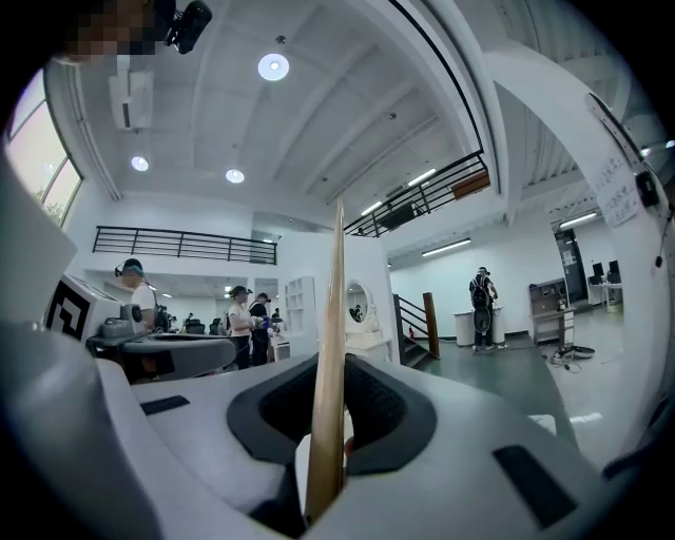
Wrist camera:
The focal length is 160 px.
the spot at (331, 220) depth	263.5 inches
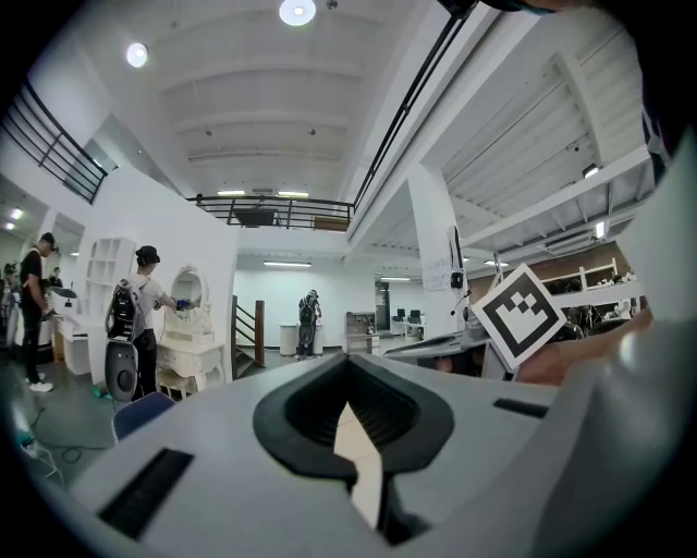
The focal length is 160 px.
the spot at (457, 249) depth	38.3 inches
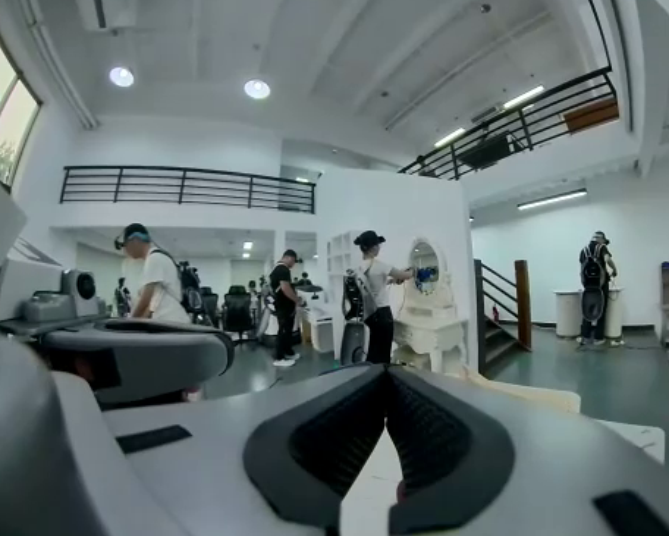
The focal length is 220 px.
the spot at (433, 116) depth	207.8 inches
